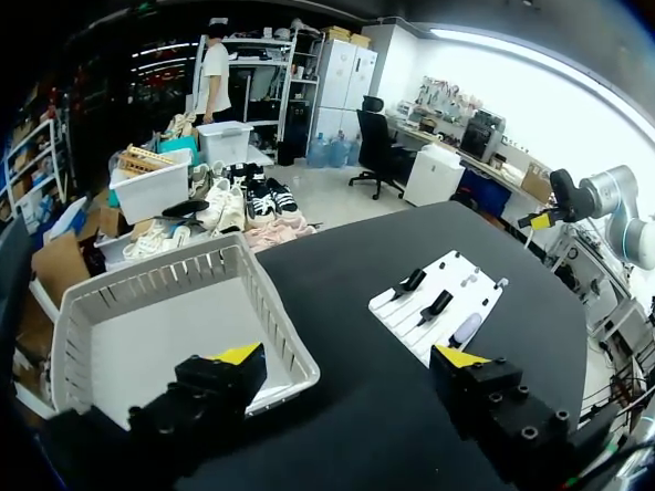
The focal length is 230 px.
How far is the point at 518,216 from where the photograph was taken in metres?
2.257

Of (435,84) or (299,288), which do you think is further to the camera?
(435,84)

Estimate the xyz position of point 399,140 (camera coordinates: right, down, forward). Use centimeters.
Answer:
(117.3, -178.1, 351.6)

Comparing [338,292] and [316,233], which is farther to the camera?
[316,233]

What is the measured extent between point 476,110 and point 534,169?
135.1 centimetres

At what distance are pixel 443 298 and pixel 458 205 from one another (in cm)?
59.9

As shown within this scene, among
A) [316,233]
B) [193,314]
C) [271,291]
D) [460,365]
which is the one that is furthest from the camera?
[316,233]

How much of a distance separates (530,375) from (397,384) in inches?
10.83

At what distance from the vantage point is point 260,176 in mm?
1120

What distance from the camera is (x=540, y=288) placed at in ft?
1.472

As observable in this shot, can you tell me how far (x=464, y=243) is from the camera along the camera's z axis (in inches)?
21.67

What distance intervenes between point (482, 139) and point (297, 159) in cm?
249.9

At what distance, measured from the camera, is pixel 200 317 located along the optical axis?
0.962 feet

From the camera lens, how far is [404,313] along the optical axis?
0.339 m

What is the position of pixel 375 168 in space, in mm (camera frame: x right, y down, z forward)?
(512, -849, 2427)

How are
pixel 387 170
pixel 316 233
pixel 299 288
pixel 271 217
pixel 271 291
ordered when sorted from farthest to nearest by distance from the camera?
pixel 387 170 > pixel 271 217 > pixel 316 233 > pixel 299 288 > pixel 271 291

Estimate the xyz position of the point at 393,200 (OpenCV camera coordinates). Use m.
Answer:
(0.735, -0.514, 2.535)

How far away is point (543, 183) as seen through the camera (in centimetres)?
153.3

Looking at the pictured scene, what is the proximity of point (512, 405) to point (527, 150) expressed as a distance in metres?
3.290

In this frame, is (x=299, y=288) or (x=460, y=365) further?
(x=299, y=288)

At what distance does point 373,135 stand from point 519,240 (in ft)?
7.591

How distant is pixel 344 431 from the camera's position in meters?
0.199

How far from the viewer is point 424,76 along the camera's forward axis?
2839 mm
